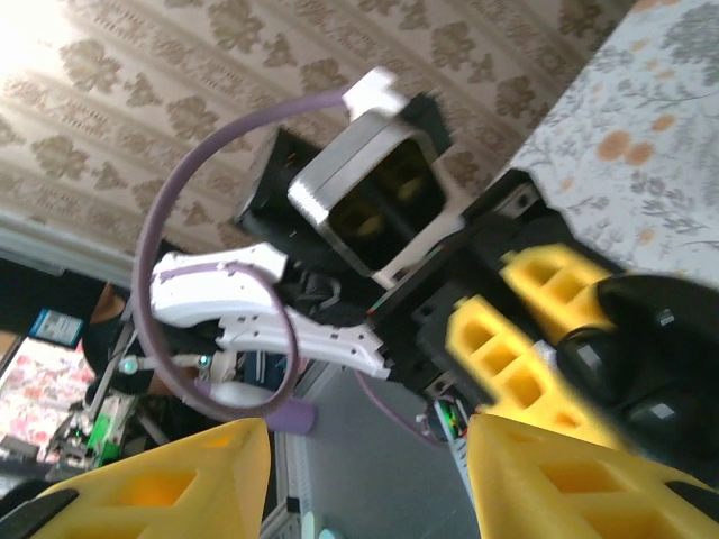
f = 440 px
The point at column 306, row 492 is how far from the camera? Write numbers in words.
Eighty-two centimetres
In this picture, how far from the camera is the point at column 103, row 157? Write numbers in words.
Sixty-four centimetres
camera to the point at column 266, row 98 distance pls
Write numbers in words.
Sixty-three centimetres
